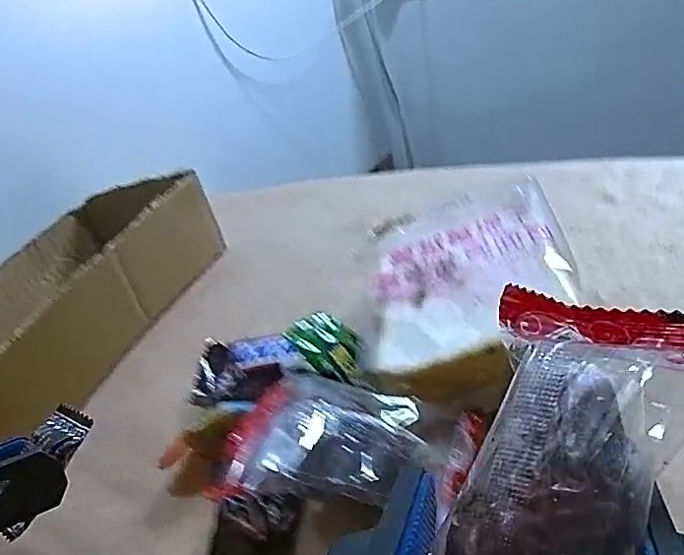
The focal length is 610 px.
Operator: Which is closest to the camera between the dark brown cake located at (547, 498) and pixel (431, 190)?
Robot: The dark brown cake located at (547, 498)
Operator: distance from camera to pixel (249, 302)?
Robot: 14.3 in
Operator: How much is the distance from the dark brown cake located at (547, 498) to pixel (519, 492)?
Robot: 0.2 in
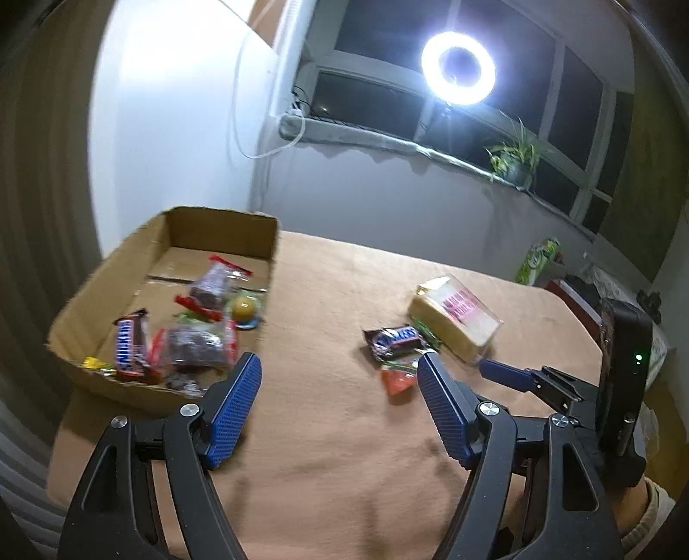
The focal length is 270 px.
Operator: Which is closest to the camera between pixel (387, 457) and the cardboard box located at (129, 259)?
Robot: Pixel (387, 457)
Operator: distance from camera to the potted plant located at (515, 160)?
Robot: 27.6 in
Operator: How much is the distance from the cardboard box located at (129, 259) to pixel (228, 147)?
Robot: 14.0 in
